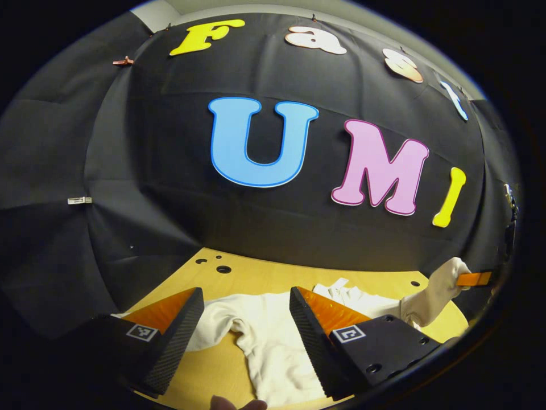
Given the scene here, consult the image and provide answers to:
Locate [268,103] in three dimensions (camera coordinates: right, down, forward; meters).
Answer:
(-0.004, -0.356, 0.488)

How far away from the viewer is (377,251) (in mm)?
643

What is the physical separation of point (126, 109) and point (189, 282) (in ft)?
2.63

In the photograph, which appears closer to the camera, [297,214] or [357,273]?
[297,214]

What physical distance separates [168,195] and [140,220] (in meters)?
0.18

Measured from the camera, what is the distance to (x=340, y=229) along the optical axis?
2.022 feet

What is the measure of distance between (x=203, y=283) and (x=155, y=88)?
841 millimetres

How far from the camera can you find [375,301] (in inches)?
18.04

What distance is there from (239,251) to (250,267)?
98 mm

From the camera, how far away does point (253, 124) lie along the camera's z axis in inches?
20.01

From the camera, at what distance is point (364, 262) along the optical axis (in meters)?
0.67

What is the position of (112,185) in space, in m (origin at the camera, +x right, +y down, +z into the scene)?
(-0.603, -0.092, 0.492)

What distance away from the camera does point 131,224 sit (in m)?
0.56

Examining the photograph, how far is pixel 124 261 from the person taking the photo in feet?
1.76

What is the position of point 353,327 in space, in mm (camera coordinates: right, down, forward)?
(46, 72, 69)

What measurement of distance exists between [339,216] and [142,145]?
788 mm

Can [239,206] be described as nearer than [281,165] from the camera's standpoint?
No

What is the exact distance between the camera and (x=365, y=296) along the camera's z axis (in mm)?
487

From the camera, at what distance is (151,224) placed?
615mm

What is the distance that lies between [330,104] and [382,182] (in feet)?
1.08

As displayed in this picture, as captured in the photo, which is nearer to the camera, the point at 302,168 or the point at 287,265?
the point at 302,168
